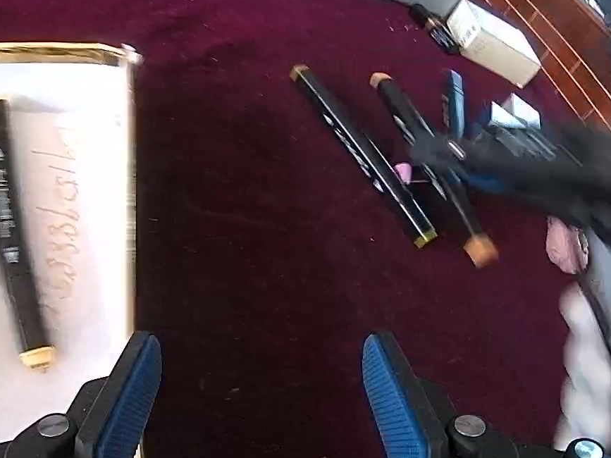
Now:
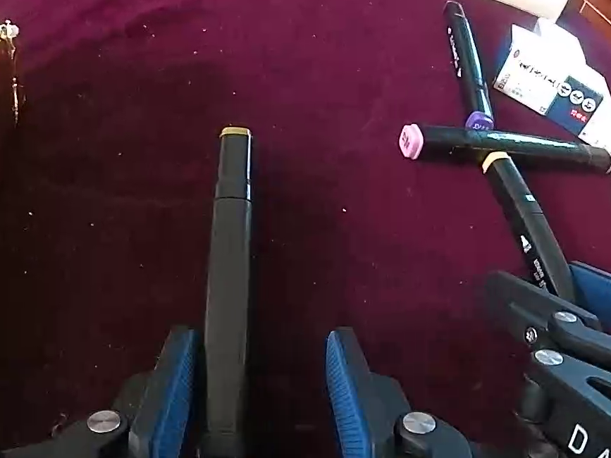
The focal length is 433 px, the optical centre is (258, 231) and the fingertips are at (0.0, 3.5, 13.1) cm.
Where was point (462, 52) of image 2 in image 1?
[453, 121]
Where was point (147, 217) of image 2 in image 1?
[243, 229]
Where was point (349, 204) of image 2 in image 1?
[383, 235]
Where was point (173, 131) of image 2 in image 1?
[248, 160]
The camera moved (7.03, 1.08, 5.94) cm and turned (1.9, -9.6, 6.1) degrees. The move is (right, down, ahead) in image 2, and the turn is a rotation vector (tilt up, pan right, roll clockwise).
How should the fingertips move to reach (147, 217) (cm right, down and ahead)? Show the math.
Match in image 1: (243, 229)
Lens distortion: small
Without the rotation = (243, 229) rotated by (-1.9, 9.6, -6.1) degrees = (316, 241)
Parallax in x = 316 - 147 = 169 px
Pixels from centre = 316 - 258 = 58 px
Depth = (focal length * move right - pixels from centre * move ahead) / parallax = (433 * 7.03 - 58 * 5.94) / 169 = (3043.99 - 344.52) / 169 = 2699.47 / 169 = 16.0 cm
Right of the camera = (x - centre x) * depth / focal length = (147 - 258) * 16.0 / 433 = -4.1 cm
Down from the camera = (y - centre y) * depth / focal length = (217 - 231) * 16.0 / 433 = -0.5 cm
Offset = (right, down, depth) - fingertips = (-4.1, -0.5, 16.0) - (0.0, 3.5, 13.1) = (-4.1, -4.0, 2.9) cm
Between the fingers? no
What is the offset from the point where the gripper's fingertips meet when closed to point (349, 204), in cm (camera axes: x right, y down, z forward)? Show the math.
Match in image 1: (383, 235)
Lens distortion: small
Without the rotation = (383, 235) rotated by (-1.9, 9.6, -6.1) degrees = (467, 232)
Parallax in x = 467 - 349 = 118 px
Pixels from centre = 467 - 258 = 209 px
Depth = (focal length * move right - pixels from centre * move ahead) / parallax = (433 * 7.03 - 209 * 5.94) / 118 = (3043.99 - 1241.46) / 118 = 1802.53 / 118 = 15.3 cm
Right of the camera = (x - centre x) * depth / focal length = (349 - 258) * 15.3 / 433 = 3.2 cm
Down from the camera = (y - centre y) * depth / focal length = (204 - 231) * 15.3 / 433 = -1.0 cm
Offset = (right, down, depth) - fingertips = (3.2, -1.0, 15.3) - (0.0, 3.5, 13.1) = (3.2, -4.5, 2.2) cm
Between the fingers? no
